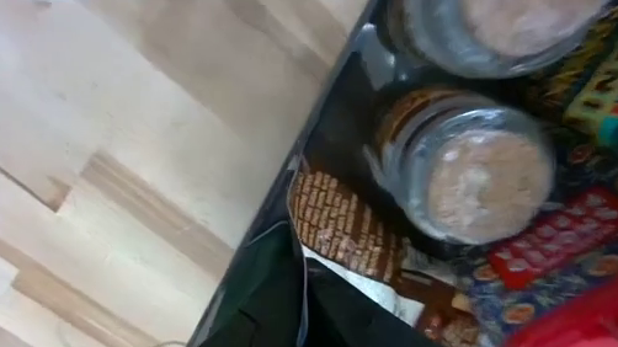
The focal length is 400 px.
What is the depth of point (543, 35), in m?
0.087
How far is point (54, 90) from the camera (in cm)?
17.0
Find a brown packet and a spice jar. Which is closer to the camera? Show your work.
Brown packet: pixel (340, 230), depth ≈ 13.1 cm
Spice jar: pixel (461, 158), depth ≈ 9.9 cm
Comparison: 9.9 < 13.1
Answer: spice jar
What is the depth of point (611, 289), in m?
0.090
